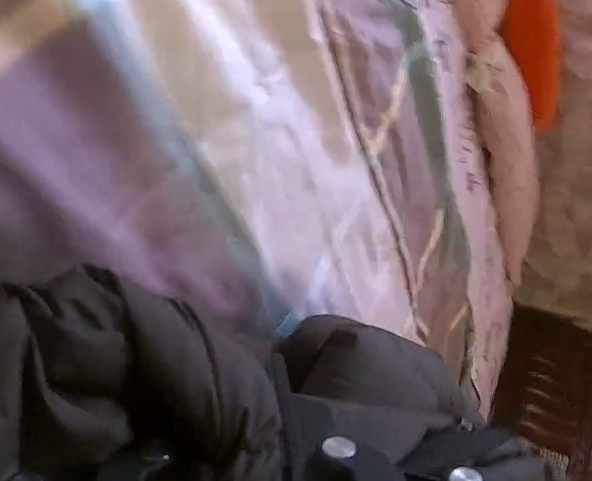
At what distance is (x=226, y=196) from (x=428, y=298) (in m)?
0.362

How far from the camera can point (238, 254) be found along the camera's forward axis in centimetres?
19.7

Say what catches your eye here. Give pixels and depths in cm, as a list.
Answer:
- dark grey-brown puffy quilted jacket (171, 375): 8.1 cm
- pastel checked bedspread (171, 57): 15.9 cm
- orange carrot-shaped plush toy (536, 44): 82.3 cm

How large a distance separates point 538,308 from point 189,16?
167.0 cm

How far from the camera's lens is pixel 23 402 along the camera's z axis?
0.065 meters

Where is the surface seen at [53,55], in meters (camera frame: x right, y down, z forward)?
(-0.081, -0.066, 0.116)

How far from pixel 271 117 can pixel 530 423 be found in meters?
1.649

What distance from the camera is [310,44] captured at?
0.790 ft

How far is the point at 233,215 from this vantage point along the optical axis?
194 mm

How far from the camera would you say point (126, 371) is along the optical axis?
0.079m

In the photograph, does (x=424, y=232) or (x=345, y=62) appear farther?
(x=424, y=232)

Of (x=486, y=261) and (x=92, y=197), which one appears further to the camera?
(x=486, y=261)

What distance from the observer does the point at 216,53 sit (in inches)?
7.06

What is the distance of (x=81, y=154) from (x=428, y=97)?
16.53 inches

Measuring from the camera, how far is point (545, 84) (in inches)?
34.60

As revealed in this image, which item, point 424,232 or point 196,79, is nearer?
point 196,79

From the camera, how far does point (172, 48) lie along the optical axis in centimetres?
15.9

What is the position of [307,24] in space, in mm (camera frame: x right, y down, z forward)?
(11, -136, 237)
